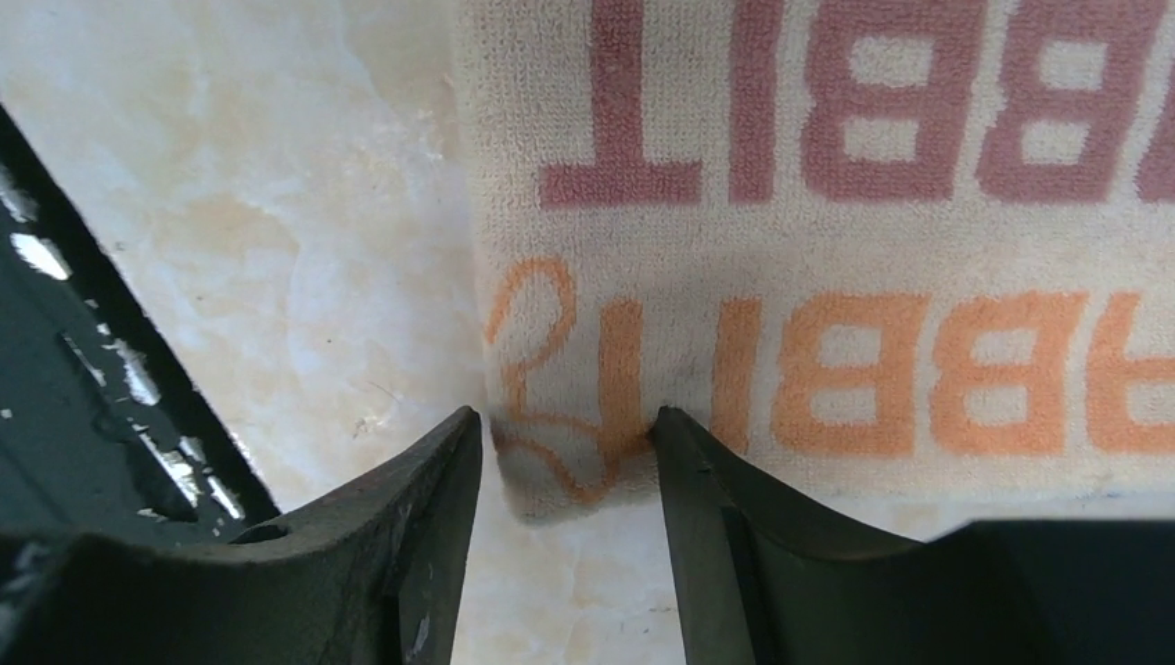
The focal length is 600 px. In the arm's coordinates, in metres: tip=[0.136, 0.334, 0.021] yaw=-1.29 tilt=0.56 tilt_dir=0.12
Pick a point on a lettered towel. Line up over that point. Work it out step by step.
Lettered towel: pixel (826, 211)
Going straight down, the gripper lands at: (572, 419)
Offset right in the image: about 0.055 m
Offset up in the image: about 0.052 m
Image right, in the arm's axes = (cos(yaw), sin(yaw)) = (cos(-1.29), sin(-1.29)) = (0.277, -0.961)
Image up, in the arm's axes = (-sin(yaw), cos(yaw)) = (0.961, 0.277)
Move = offset right * image right + offset up * image up = 0.055 * (0.277, -0.961) + 0.052 * (0.961, 0.277) = (0.065, -0.038) m
Goal = tip + move = (0.136, 0.334) + (0.065, -0.038) = (0.201, 0.296) m
Distance to move = sqrt(0.065^2 + (-0.038)^2) = 0.075 m
Lined up before the move (within 0.02 m)? 0.075 >= 0.02, so no
